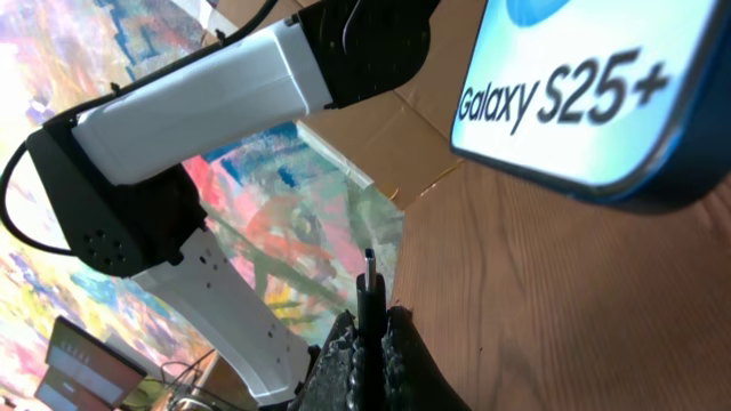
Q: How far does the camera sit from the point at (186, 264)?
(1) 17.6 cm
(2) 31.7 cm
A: (2) 31.7 cm
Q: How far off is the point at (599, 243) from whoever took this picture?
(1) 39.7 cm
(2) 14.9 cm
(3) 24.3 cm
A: (1) 39.7 cm
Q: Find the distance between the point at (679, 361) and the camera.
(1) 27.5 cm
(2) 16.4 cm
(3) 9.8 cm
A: (1) 27.5 cm
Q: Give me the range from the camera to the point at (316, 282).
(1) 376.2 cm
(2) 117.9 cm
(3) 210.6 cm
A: (2) 117.9 cm
